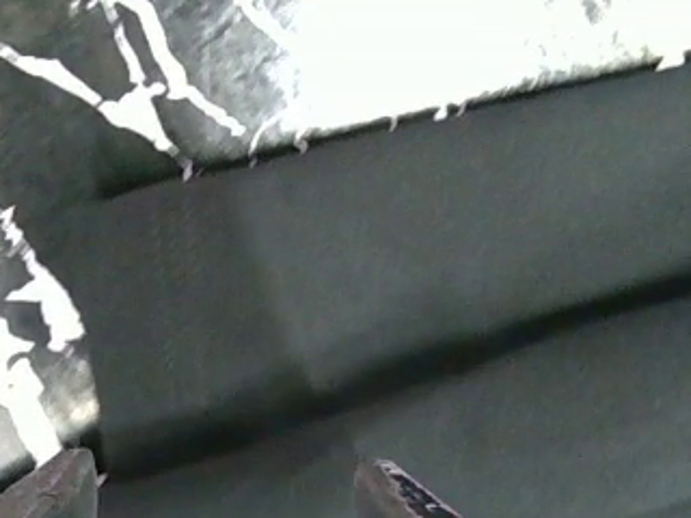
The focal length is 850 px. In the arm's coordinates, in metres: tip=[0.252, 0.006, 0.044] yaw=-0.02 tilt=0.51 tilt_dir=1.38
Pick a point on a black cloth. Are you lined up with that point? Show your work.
Black cloth: at (618, 307)
Spot straight below the gripper: (214, 418)
Error right in the picture ≈ 0.082 m
Error up in the picture ≈ 0.024 m
Picture right, in the arm's axes = (cos(yaw), sin(yaw)) = (cos(-0.02), sin(-0.02)) = (1.000, -0.020)
Picture up, in the arm's axes = (-sin(yaw), cos(yaw)) = (0.020, 1.000)
Move = error right × picture right + error up × picture up = 0.082 × (1.000, -0.020) + 0.024 × (0.020, 1.000) = (0.082, 0.022) m
Goal = tip + move = (0.252, 0.006) + (0.082, 0.022) = (0.334, 0.028) m
Length of the move = √(0.082² + 0.022²) = 0.085 m
Lined up (within 0.02 m)? 0.085 ≥ 0.02, so no
